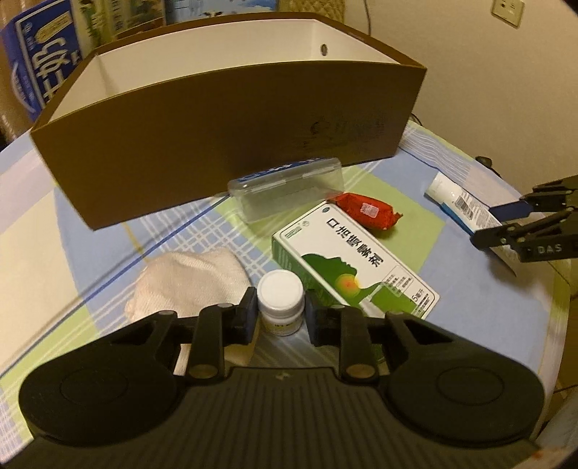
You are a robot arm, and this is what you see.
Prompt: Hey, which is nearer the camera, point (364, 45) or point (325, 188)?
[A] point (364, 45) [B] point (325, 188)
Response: [B]

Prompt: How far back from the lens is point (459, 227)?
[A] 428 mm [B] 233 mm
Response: [B]

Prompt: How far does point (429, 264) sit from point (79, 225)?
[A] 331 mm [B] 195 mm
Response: [A]

